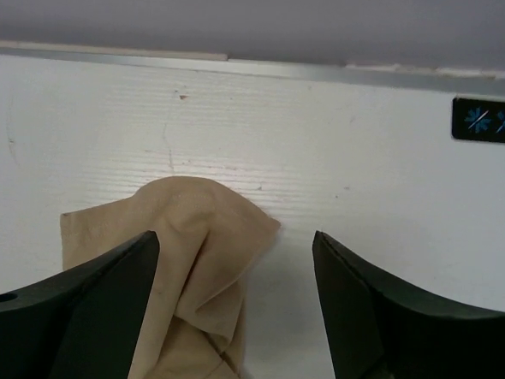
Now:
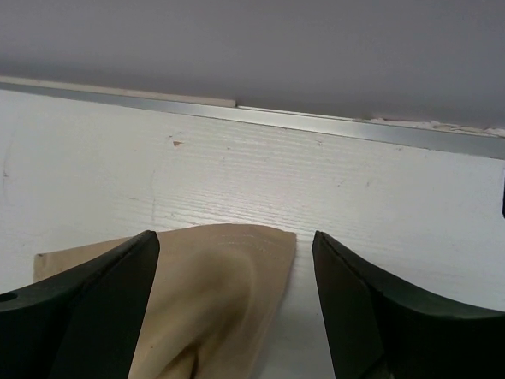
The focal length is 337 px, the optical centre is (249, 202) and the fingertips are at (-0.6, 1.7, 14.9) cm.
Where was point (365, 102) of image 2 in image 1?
[339, 50]
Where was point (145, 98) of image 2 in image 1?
[146, 56]
